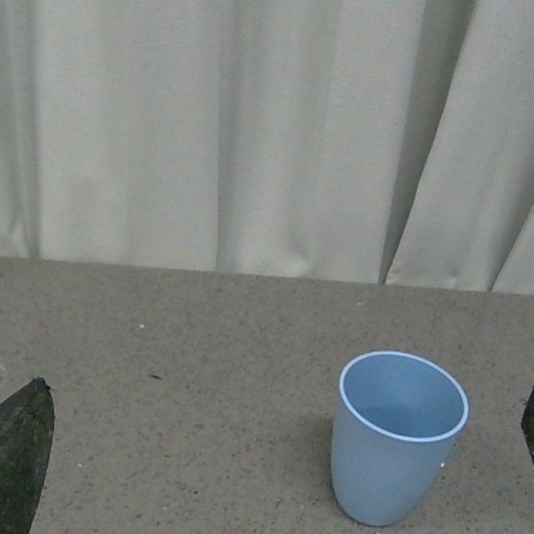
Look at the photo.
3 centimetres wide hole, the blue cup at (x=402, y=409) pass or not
No
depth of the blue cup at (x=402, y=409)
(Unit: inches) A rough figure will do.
About 16 inches
